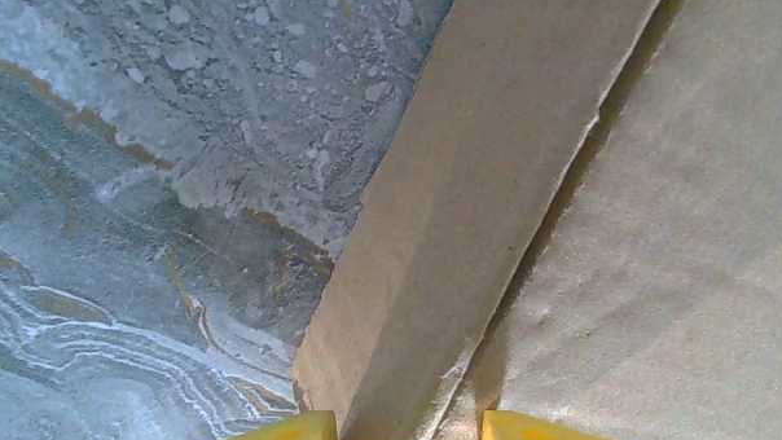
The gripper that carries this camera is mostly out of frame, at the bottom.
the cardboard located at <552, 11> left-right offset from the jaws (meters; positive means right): 0.02
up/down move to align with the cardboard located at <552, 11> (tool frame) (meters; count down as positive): -0.07
